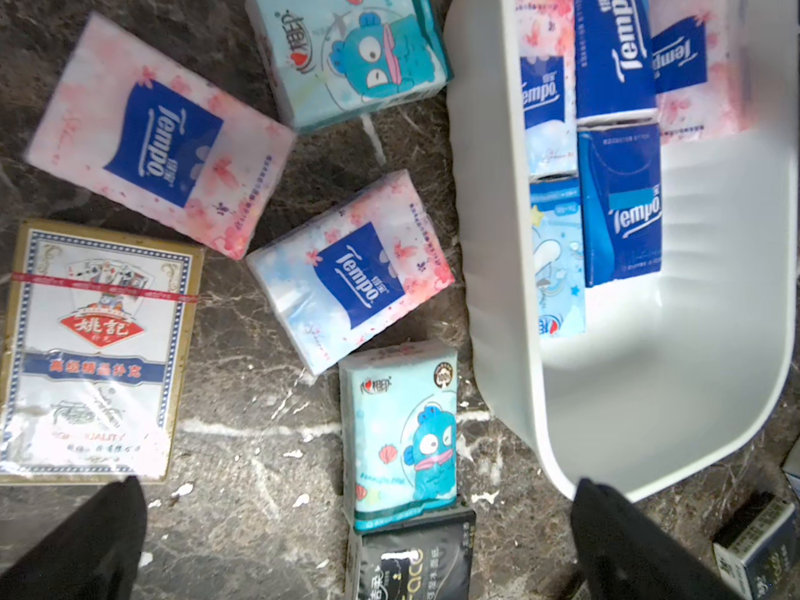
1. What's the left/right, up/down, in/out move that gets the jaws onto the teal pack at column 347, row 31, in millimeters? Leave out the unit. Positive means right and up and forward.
[-8, +90, +121]
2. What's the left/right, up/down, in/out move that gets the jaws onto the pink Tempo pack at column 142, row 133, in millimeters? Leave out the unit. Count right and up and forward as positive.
[-75, +61, +83]
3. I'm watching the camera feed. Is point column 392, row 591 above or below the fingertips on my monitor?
below
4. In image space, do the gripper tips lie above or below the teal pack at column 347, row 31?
below
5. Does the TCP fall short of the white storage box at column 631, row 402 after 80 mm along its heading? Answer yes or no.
yes
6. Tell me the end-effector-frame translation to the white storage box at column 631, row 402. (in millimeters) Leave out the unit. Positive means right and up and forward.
[+153, -89, +122]
